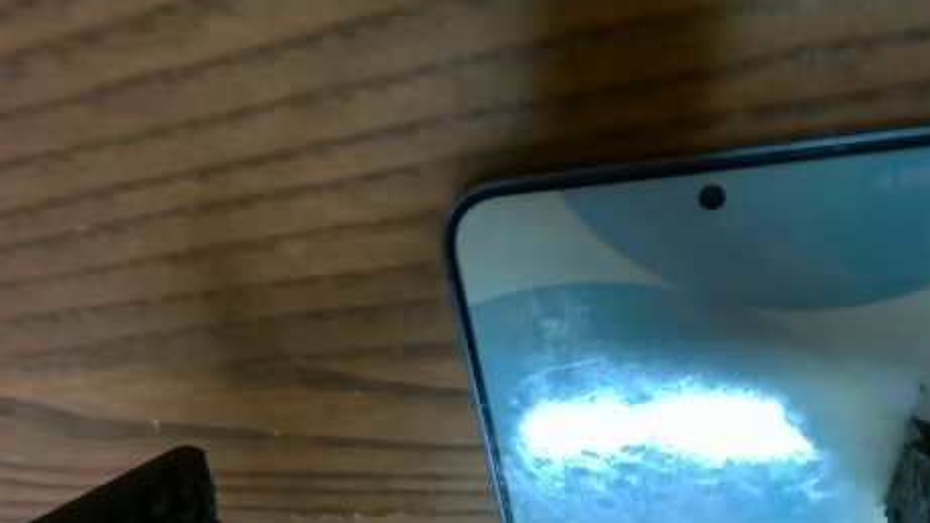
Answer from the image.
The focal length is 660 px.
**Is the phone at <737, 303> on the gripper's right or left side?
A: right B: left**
A

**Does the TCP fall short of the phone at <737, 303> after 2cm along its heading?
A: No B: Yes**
A

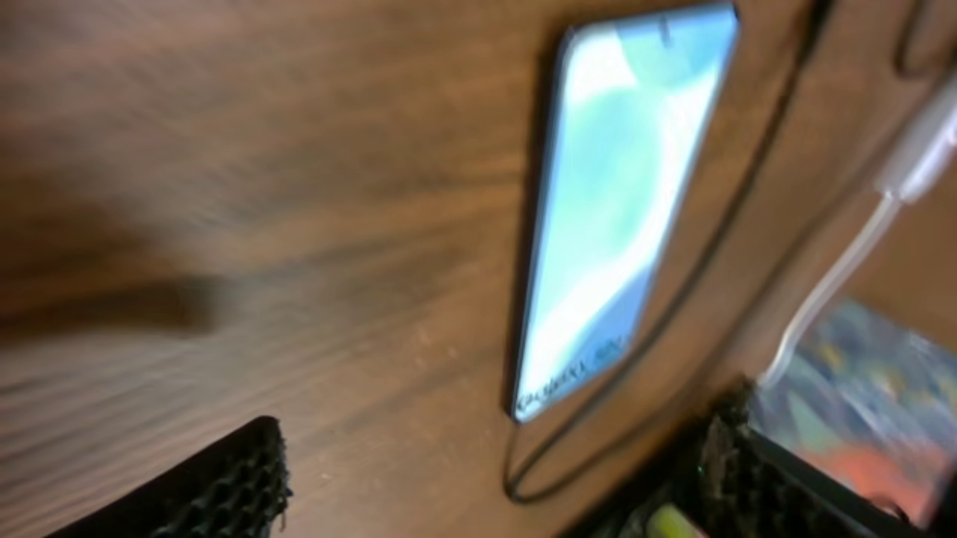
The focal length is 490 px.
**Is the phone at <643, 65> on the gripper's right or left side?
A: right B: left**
A

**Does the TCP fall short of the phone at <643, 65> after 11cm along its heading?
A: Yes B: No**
B

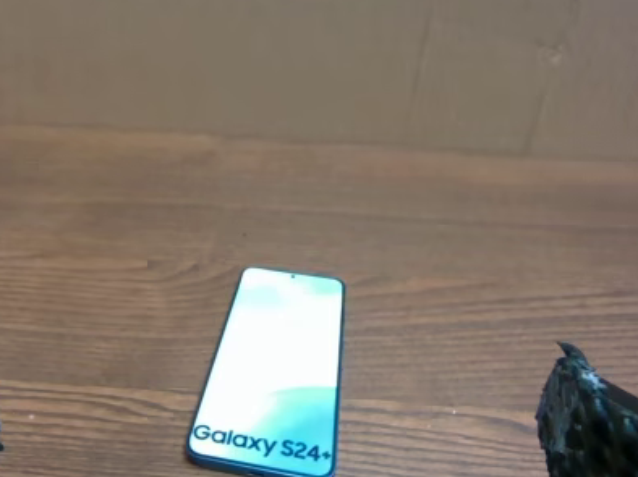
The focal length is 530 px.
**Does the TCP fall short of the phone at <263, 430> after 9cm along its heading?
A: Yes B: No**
A

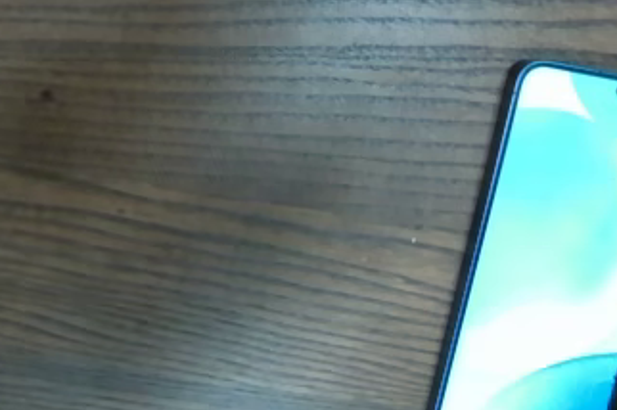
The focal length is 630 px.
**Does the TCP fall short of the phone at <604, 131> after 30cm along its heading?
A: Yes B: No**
B

